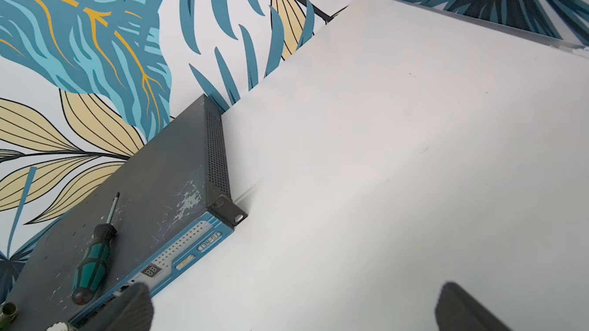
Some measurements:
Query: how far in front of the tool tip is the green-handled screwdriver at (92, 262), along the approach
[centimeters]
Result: 17.0 cm.
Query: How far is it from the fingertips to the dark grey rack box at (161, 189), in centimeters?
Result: 35.3 cm.
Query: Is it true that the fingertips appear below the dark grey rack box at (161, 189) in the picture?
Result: Yes.
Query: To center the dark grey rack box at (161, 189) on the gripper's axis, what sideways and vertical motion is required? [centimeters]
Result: 18.0 cm left, then 15.8 cm down.
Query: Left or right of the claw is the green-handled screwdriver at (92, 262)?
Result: Left.
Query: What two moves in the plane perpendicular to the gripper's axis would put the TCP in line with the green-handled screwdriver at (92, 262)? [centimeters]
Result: 22.6 cm left, then 18.5 cm down.
